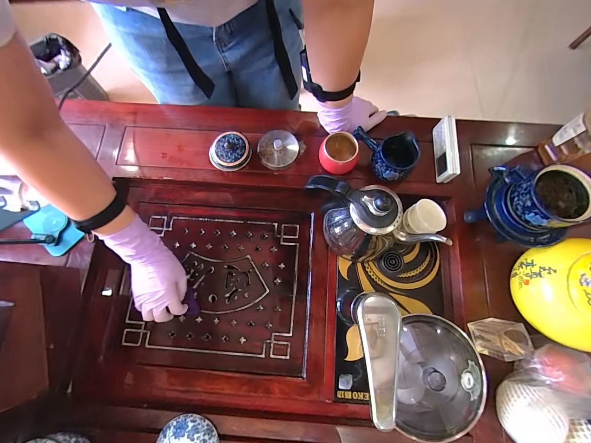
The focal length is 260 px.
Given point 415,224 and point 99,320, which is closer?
point 415,224

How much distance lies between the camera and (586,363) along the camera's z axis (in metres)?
0.383

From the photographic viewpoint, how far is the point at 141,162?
20.97 inches

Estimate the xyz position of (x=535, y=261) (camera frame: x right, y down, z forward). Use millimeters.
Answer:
(368, 62, 400)

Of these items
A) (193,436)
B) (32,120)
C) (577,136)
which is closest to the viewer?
(32,120)

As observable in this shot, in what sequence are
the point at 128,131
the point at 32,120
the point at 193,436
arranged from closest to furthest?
the point at 32,120 < the point at 193,436 < the point at 128,131

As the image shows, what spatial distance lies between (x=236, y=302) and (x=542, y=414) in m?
0.488

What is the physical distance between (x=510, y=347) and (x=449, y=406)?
13.6 centimetres

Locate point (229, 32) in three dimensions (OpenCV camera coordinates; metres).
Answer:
(-0.115, -0.329, 0.454)

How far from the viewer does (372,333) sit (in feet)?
1.049

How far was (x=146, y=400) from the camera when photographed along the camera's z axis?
45.3 centimetres

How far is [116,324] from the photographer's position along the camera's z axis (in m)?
0.498

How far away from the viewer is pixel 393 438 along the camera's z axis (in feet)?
1.385

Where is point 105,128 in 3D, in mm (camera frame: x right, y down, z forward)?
(-402, -197, 552)

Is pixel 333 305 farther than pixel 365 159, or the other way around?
pixel 365 159

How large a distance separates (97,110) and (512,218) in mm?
804

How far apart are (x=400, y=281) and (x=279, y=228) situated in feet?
0.843

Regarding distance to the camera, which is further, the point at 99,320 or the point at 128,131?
the point at 128,131

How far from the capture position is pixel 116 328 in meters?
0.496

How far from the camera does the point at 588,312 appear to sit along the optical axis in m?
0.348

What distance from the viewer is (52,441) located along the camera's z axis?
0.360m

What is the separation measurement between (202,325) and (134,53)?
19.76 inches

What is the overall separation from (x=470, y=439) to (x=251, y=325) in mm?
395
